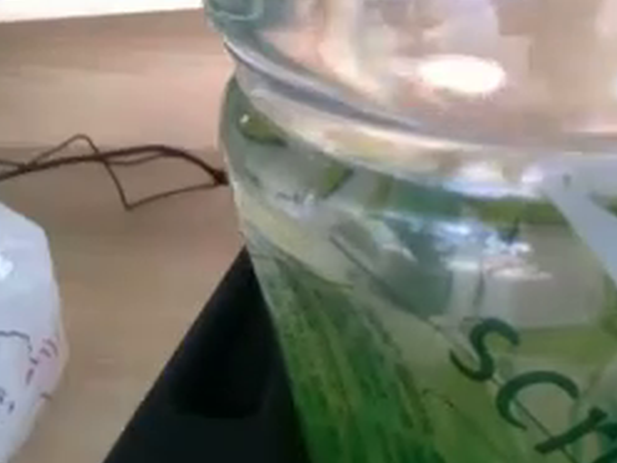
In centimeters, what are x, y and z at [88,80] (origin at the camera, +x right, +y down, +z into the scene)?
(-17.5, -12.5, 71.8)

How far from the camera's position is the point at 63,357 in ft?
1.54

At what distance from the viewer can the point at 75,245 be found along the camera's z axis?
0.59 metres

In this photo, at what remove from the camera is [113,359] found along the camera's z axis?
0.47 m

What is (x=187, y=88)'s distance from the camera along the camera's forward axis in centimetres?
66.3

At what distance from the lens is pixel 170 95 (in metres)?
0.68

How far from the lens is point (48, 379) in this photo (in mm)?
448

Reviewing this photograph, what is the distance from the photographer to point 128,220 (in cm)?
60.3

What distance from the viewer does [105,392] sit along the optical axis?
44.0 centimetres

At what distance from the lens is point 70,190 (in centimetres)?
67.5
